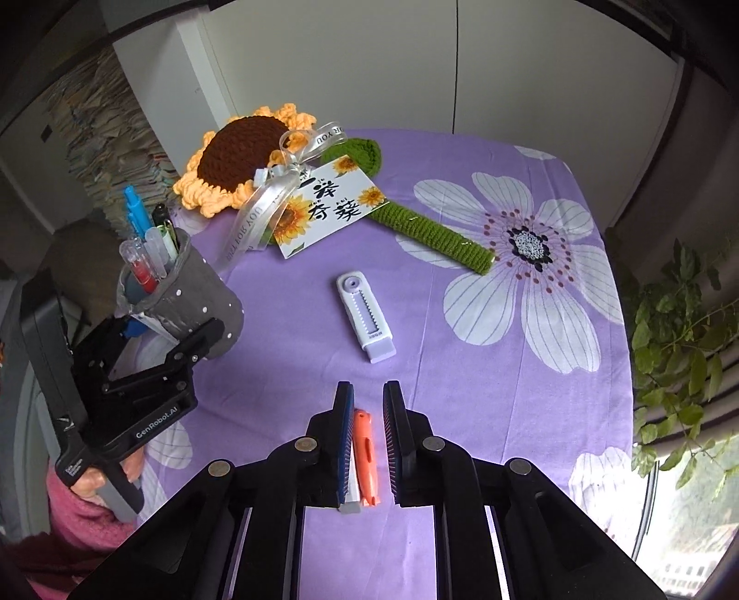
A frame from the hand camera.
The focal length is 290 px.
The sunflower card sits twenty-six centimetres from the camera.
Along the camera's viewing axis, the white retractable eraser at [360, 303] is twenty-two centimetres out.
